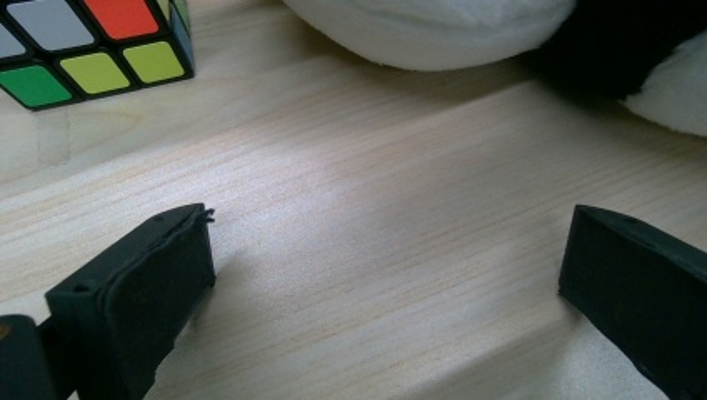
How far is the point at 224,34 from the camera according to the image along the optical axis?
5.46 inches

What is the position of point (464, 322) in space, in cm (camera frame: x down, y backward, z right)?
(3.2, -9.5, 2.9)

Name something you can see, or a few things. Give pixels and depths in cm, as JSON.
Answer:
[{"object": "cube", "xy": [92, 45], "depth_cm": 10.7}]

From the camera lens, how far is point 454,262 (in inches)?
3.99

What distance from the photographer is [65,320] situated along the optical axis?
0.178ft

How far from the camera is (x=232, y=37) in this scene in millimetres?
138

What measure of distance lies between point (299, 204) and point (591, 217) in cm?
7.4

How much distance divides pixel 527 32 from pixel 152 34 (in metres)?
0.106

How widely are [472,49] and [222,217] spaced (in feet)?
0.272

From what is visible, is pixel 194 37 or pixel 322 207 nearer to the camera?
pixel 322 207

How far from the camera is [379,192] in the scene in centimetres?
11.0

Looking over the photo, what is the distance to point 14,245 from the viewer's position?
0.103 metres

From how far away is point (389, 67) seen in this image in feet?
0.430

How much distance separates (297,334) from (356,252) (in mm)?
27

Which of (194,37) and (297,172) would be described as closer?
(297,172)

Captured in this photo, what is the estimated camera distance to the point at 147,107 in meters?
0.124

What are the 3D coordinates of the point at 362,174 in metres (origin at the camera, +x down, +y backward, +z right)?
(-0.008, -0.113, 0.003)

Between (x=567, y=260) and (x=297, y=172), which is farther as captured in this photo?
(x=297, y=172)
